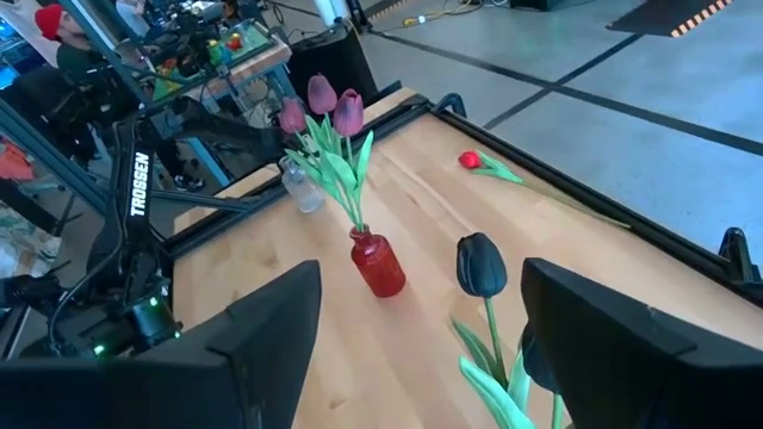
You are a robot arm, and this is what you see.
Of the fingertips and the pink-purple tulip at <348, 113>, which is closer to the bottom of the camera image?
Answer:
The fingertips
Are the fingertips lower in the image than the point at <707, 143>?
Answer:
Yes
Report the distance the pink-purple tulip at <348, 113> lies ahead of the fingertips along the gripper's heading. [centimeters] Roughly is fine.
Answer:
30 centimeters
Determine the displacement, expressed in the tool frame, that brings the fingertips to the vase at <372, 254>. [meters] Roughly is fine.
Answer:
Left by 0.02 meters, down by 0.19 meters and forward by 0.39 meters
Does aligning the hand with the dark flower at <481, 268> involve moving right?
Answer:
Yes
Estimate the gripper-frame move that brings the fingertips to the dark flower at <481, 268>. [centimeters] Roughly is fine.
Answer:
Right by 6 centimeters, down by 7 centimeters and forward by 13 centimeters
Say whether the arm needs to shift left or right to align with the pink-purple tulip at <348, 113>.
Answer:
Left
